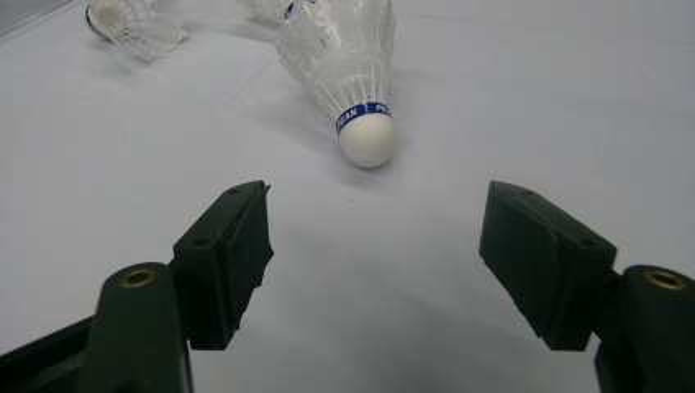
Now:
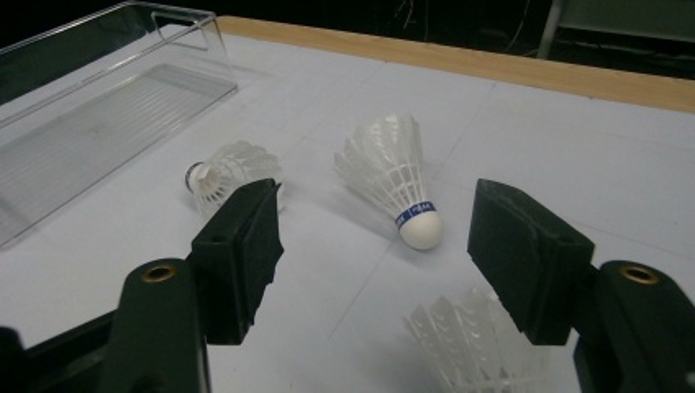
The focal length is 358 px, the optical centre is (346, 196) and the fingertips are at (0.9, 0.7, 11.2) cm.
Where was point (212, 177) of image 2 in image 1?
[114, 17]
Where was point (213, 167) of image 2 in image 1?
[113, 5]
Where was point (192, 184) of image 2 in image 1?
[94, 21]
